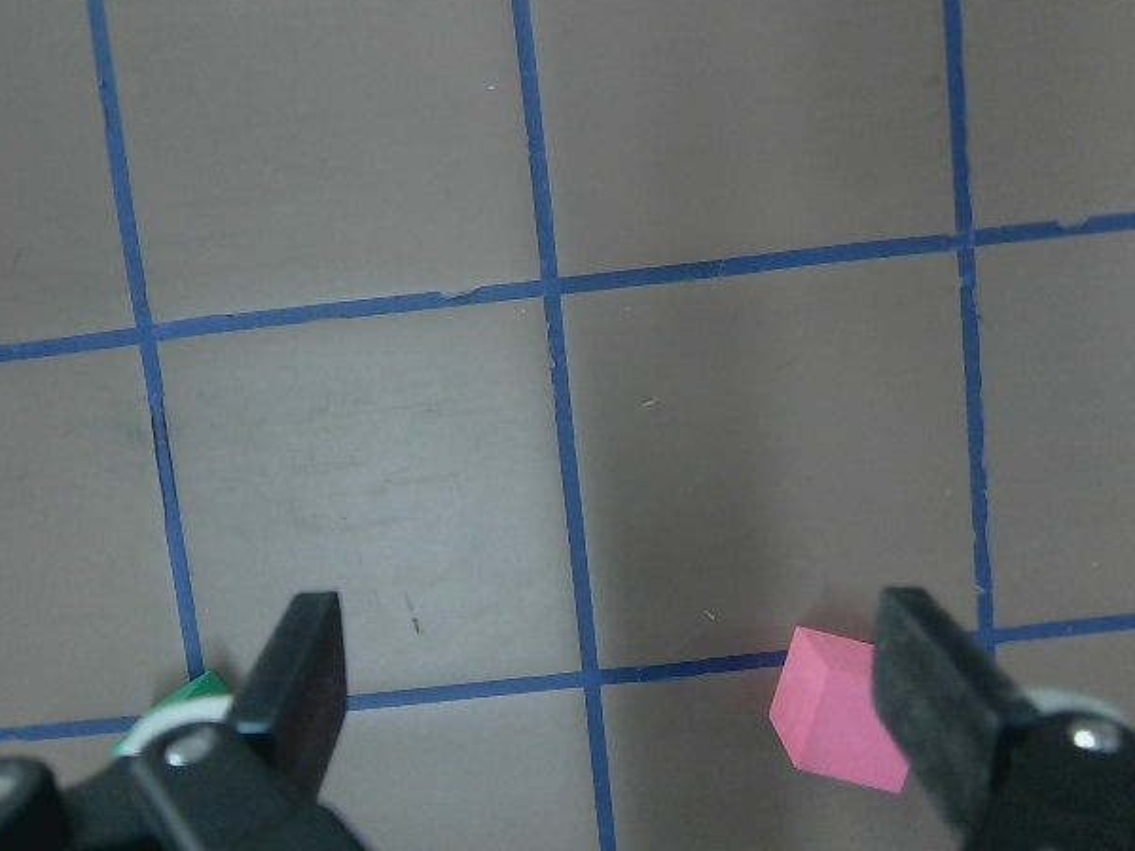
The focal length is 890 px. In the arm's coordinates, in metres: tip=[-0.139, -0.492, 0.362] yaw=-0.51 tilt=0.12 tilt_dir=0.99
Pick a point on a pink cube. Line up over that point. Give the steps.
Pink cube: pixel (825, 719)
Spot straight below the gripper: (573, 408)
Error right in the picture ≈ 0.131 m
Error up in the picture ≈ -0.162 m
Picture right, in the arm's axes = (cos(yaw), sin(yaw)) = (cos(-0.51), sin(-0.51)) = (0.873, -0.488)
Picture up, in the arm's axes = (-sin(yaw), cos(yaw)) = (0.488, 0.873)
Move = error right · picture right + error up · picture up = 0.131 · (0.873, -0.488) + (-0.162) · (0.488, 0.873) = (0.035, -0.205) m
Target = tip + move = (-0.139, -0.492) + (0.035, -0.205) = (-0.104, -0.697) m
Distance to move = √(0.035² + (-0.205)²) = 0.208 m
Lined up already (within 0.02 m)? 0.208 ≥ 0.02, so no
